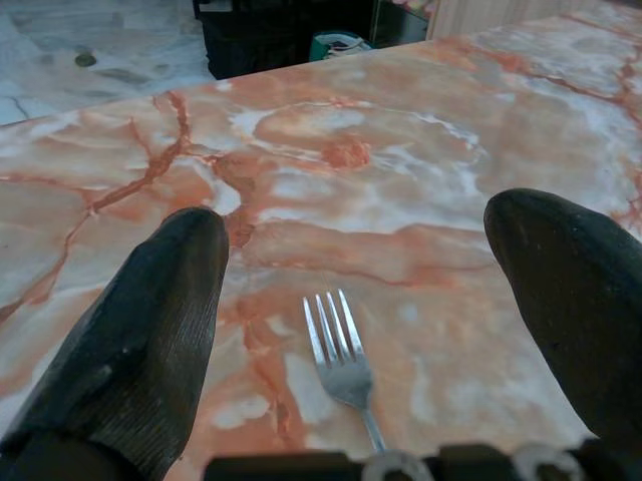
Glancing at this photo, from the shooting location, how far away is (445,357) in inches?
7.29

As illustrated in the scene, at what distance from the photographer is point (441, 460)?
64 millimetres

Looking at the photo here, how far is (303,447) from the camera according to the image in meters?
0.156

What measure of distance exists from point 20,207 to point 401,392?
25.2cm

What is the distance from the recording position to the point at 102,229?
0.239 m

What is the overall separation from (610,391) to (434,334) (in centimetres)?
12.8

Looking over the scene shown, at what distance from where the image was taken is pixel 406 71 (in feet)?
1.361

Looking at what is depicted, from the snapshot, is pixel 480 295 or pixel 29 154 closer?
pixel 480 295

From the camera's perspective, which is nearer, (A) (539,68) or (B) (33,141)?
(B) (33,141)

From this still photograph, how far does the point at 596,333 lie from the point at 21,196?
12.19 inches

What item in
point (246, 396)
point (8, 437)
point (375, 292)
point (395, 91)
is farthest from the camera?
point (395, 91)

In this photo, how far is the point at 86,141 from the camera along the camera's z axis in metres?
0.305

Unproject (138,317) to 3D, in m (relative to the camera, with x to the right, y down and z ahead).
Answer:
(-0.028, 0.013, 0.063)

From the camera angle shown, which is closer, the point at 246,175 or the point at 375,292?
the point at 375,292

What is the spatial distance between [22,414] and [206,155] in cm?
25.2

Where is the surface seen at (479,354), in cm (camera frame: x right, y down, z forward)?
(7.7, 5.8, 18.7)

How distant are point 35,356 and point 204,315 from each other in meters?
0.152

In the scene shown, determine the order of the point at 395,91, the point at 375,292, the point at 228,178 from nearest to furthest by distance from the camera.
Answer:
the point at 375,292 → the point at 228,178 → the point at 395,91

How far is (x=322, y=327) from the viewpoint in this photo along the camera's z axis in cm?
19.5

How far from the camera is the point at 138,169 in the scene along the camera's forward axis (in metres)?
0.282

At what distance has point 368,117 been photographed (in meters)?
0.343

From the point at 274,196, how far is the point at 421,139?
136 millimetres

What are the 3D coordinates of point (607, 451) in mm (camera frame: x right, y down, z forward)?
(48, 36, 64)
